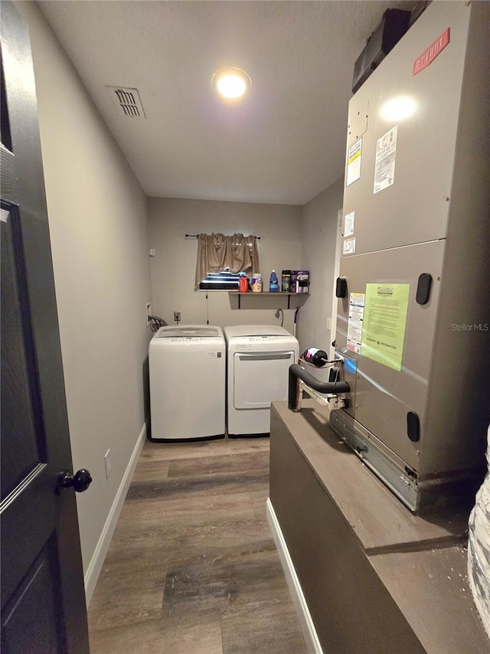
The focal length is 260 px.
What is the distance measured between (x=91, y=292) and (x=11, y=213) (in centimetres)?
85

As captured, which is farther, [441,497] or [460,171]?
[441,497]

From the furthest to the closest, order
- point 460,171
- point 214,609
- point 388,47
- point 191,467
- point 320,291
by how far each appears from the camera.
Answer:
point 320,291 > point 191,467 > point 214,609 > point 388,47 > point 460,171

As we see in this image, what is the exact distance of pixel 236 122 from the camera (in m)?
1.55

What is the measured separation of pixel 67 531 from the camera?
74cm

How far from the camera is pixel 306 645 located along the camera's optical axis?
1062mm

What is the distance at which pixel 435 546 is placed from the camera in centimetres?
66

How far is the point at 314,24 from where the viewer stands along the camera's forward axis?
968 millimetres

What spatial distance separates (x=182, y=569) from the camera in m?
1.35

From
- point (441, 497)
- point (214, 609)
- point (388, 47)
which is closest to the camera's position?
point (441, 497)

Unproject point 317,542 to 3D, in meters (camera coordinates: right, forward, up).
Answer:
(0.26, 0.94, -0.77)

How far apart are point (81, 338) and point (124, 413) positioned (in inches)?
34.0

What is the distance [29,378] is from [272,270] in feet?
9.55

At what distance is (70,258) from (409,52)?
1.35m

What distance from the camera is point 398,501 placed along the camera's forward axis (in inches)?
30.6

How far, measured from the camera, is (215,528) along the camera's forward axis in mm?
1579

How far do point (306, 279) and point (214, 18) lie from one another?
231cm

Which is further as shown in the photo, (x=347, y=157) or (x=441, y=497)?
(x=347, y=157)

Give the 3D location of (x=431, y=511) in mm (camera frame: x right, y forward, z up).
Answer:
(523, 737, -517)

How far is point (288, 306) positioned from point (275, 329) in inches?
24.9

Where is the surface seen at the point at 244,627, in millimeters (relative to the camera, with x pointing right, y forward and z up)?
(-2, 1126, -1288)

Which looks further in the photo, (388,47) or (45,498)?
(388,47)

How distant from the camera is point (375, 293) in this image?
0.89 m
